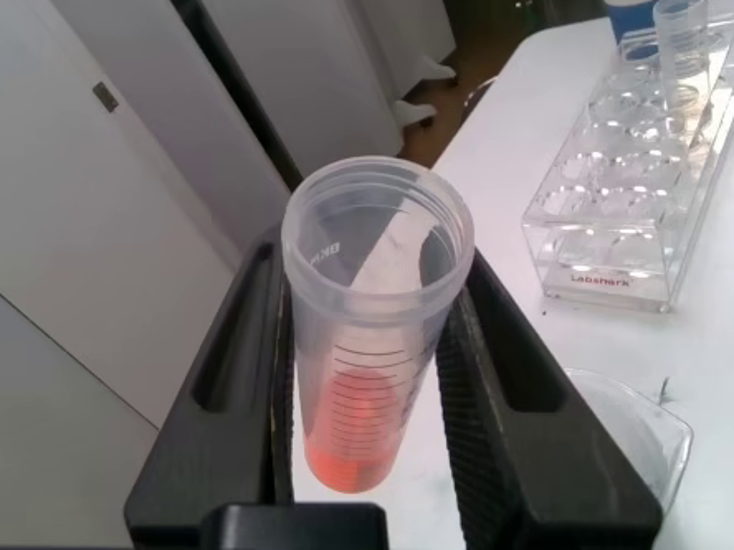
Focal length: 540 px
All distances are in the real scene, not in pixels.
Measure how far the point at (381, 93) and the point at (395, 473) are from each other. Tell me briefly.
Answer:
About 1634 millimetres apart.
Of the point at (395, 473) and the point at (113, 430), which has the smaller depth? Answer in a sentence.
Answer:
The closer one is the point at (395, 473).
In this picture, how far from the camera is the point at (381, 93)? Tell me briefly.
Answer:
Somewhere near 1806 millimetres.
